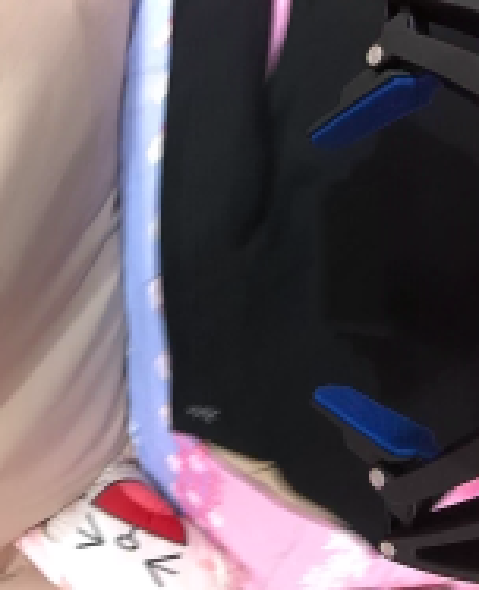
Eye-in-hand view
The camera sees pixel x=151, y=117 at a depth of thirty-three centimetres.
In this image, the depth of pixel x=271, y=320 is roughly twenty-two centimetres.
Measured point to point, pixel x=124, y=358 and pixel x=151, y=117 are thirty-eight centimetres apart.
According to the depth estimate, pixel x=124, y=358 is forty-seven centimetres from the camera.
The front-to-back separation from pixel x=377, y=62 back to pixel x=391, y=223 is ten centimetres.
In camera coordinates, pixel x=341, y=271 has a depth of eighteen centimetres.
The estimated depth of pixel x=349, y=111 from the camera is eight centimetres.
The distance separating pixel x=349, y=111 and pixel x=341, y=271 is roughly twelve centimetres.
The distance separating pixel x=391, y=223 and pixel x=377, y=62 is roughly eleven centimetres.
